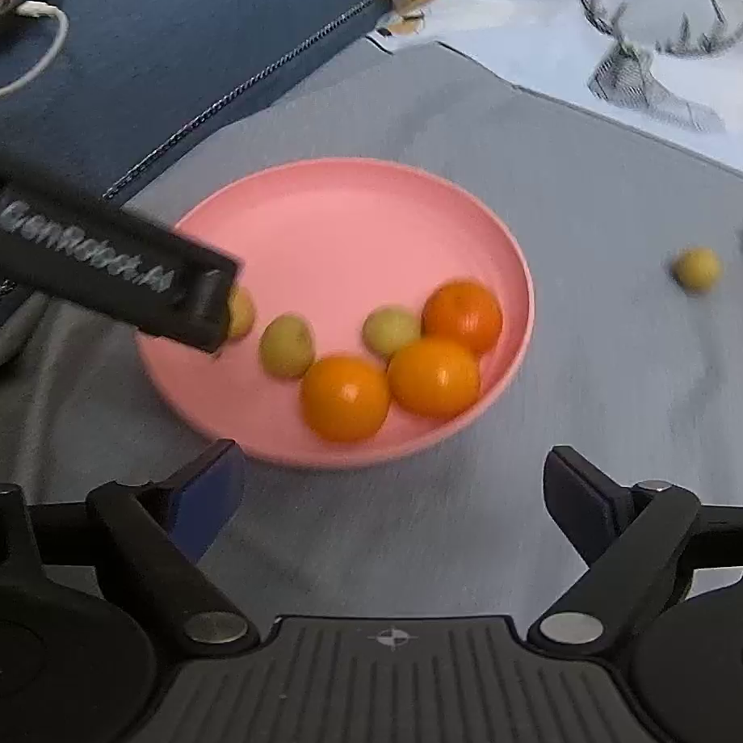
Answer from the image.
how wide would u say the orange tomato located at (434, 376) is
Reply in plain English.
roughly 3.9 cm
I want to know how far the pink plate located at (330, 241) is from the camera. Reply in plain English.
The pink plate located at (330, 241) sits about 33.7 cm away.
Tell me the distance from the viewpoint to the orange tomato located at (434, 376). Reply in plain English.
I'd say 25.3 cm.
